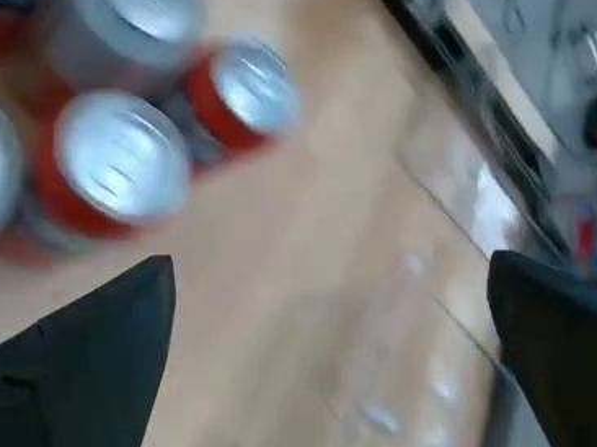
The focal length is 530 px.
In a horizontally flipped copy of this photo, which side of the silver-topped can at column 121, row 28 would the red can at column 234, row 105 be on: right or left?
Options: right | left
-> left
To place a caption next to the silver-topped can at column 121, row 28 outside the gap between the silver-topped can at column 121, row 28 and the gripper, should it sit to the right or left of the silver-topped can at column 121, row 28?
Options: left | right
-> left
